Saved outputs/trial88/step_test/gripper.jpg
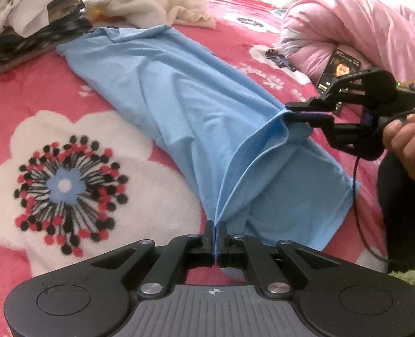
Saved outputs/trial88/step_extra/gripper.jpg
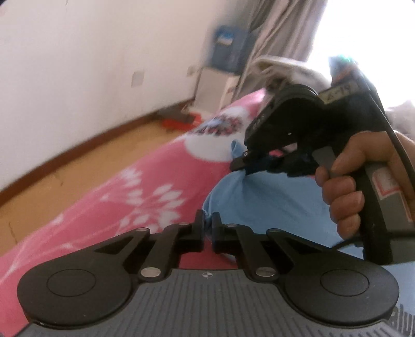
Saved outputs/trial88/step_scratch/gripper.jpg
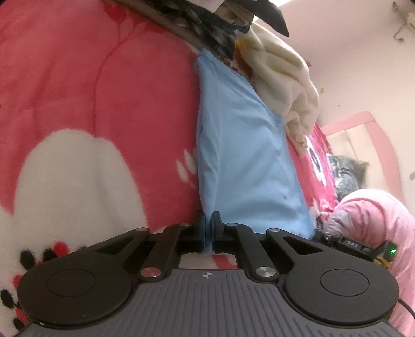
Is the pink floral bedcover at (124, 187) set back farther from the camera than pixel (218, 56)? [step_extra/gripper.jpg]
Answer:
No
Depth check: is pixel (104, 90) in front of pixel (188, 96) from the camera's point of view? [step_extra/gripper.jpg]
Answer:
Yes
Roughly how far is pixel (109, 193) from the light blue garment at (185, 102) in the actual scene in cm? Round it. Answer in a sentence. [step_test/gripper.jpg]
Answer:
distance from pixel (109, 193) to the light blue garment at (185, 102) is roughly 14 centimetres
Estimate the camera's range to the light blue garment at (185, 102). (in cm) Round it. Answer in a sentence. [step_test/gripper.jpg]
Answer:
The camera sees the light blue garment at (185, 102) at a depth of 25 centimetres.
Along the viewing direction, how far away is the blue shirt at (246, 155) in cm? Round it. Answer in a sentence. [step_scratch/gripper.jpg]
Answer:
From the lens, the blue shirt at (246, 155) is about 22 centimetres away.
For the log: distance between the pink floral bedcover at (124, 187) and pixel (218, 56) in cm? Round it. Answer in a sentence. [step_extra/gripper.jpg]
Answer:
The distance of the pink floral bedcover at (124, 187) from pixel (218, 56) is about 141 centimetres.
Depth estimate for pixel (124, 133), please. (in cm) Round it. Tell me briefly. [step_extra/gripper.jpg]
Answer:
The camera sees pixel (124, 133) at a depth of 106 centimetres.
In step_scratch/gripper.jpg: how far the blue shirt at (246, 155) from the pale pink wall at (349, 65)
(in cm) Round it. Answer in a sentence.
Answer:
The estimated distance from the pale pink wall at (349, 65) to the blue shirt at (246, 155) is 197 centimetres.
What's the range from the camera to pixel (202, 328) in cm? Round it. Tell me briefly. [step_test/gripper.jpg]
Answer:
The z-distance from the camera to pixel (202, 328) is 4 centimetres.
